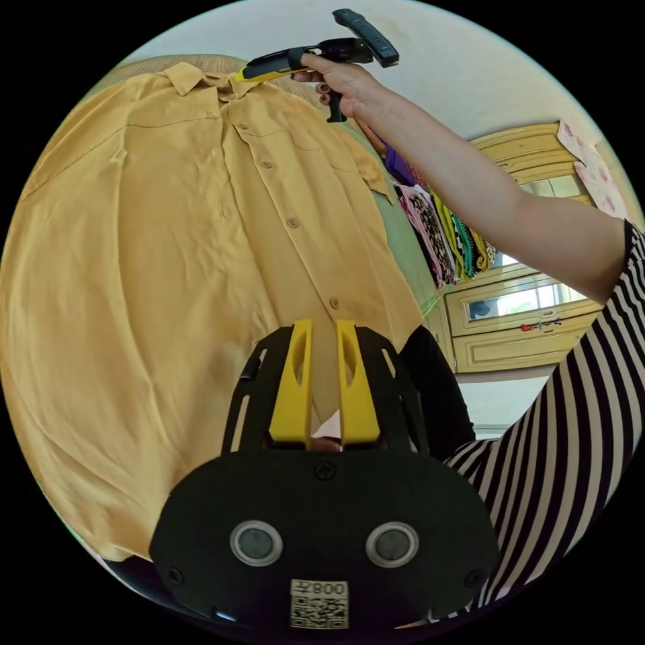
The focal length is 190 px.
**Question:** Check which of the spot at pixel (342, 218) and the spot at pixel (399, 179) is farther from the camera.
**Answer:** The spot at pixel (399, 179)

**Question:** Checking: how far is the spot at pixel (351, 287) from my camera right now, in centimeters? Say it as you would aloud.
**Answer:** Thirty-one centimetres

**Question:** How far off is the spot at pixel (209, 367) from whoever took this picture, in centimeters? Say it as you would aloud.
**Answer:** Fifteen centimetres

